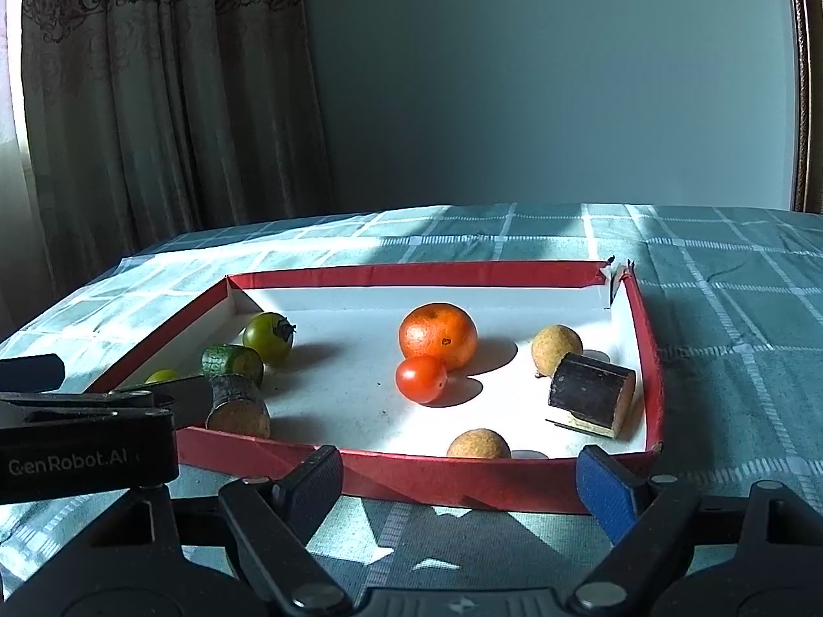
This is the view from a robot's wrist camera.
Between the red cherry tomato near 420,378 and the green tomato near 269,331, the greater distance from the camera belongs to the green tomato.
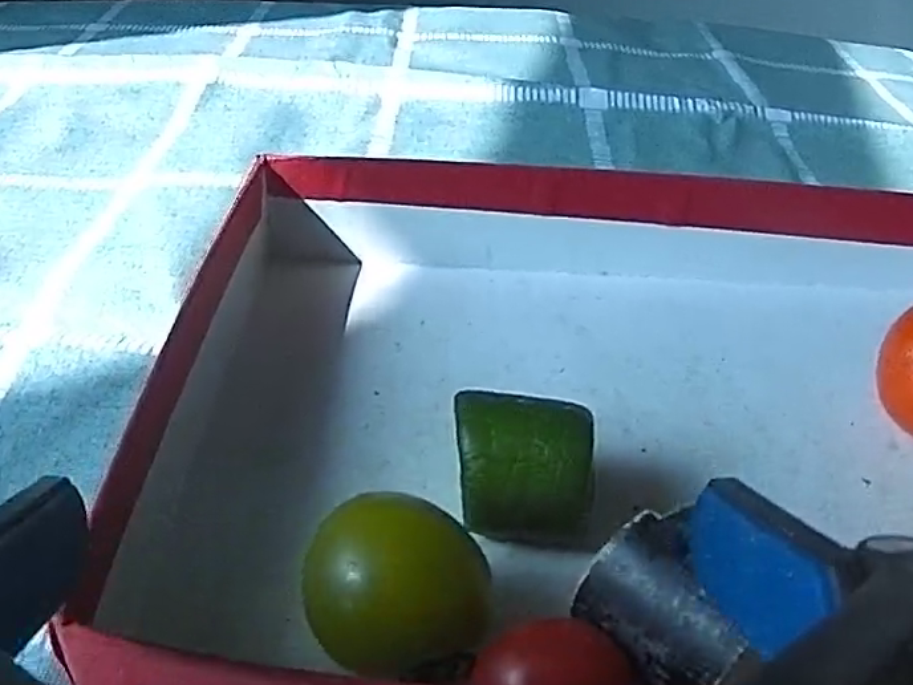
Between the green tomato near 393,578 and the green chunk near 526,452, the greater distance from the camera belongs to the green chunk.
